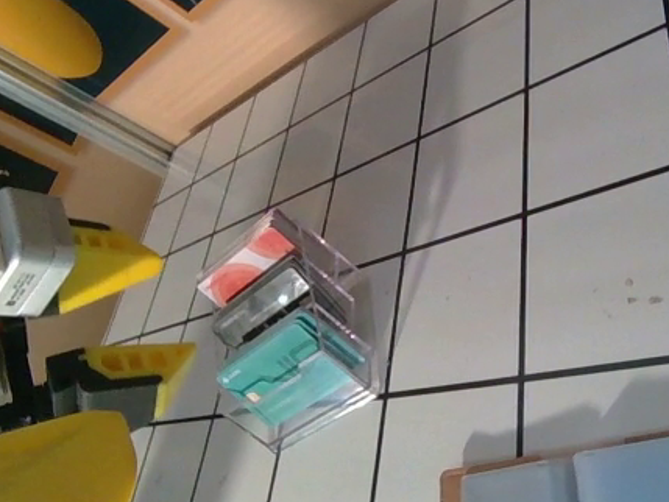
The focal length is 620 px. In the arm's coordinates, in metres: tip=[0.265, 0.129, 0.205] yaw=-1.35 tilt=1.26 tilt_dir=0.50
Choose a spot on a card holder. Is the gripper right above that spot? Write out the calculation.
Card holder: at (293, 368)
Where the gripper would land: right of the picture
Error right in the picture ≈ -0.245 m
Error up in the picture ≈ 0.143 m
Picture right, in the arm's axes = (cos(yaw), sin(yaw)) = (cos(-1.35), sin(-1.35)) = (0.219, -0.976)
Picture up, in the arm's axes = (-sin(yaw), cos(yaw)) = (0.976, 0.219)
Move = error right × picture right + error up × picture up = -0.245 × (0.219, -0.976) + 0.143 × (0.976, 0.219) = (0.086, 0.270) m
Target = tip + move = (0.265, 0.129) + (0.086, 0.270) = (0.351, 0.399) m
Length of the move = √(0.086² + 0.270²) = 0.283 m
Lined up (within 0.02 m)? 0.283 ≥ 0.02, so no
